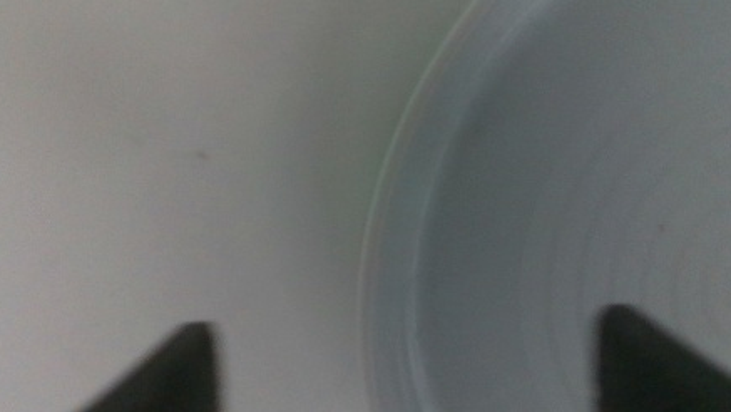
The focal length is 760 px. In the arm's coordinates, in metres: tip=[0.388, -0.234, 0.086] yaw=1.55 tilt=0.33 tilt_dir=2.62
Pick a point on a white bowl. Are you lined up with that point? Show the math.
White bowl: at (659, 153)
Where the gripper would land: (379, 296)
Gap right in the image ≈ 0.068 m
Gap up in the image ≈ 0.027 m
Image right, in the arm's axes = (cos(yaw), sin(yaw)) = (cos(1.55), sin(1.55)) = (0.021, 1.000)
Image up, in the arm's axes = (-sin(yaw), cos(yaw)) = (-1.000, 0.021)
Move = gap right × image right + gap up × image up = 0.068 × (0.021, 1.000) + 0.027 × (-1.000, 0.021) = (-0.026, 0.069) m
Target = tip + move = (0.388, -0.234) + (-0.026, 0.069) = (0.362, -0.165) m
Length of the move = √((-0.026)² + 0.069²) = 0.074 m
Lined up (within 0.02 m)? 0.074 ≥ 0.02, so no
